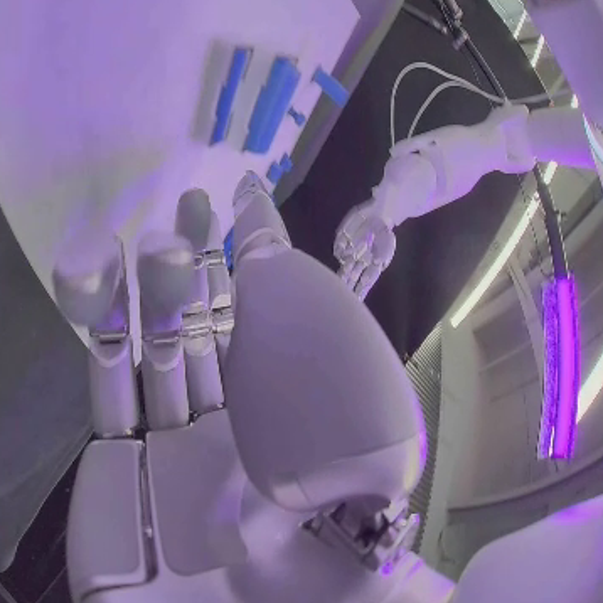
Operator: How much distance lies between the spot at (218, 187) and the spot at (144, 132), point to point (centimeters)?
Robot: 11.3cm.
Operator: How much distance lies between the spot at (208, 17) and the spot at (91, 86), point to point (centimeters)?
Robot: 5.9cm.
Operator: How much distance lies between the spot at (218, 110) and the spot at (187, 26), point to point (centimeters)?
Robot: 4.8cm.
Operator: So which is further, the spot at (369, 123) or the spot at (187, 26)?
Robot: The spot at (369, 123).
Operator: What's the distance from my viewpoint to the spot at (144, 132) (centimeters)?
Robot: 7.6cm.
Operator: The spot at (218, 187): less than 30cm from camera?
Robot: Yes.
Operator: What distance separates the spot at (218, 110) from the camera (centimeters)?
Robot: 10.5cm.
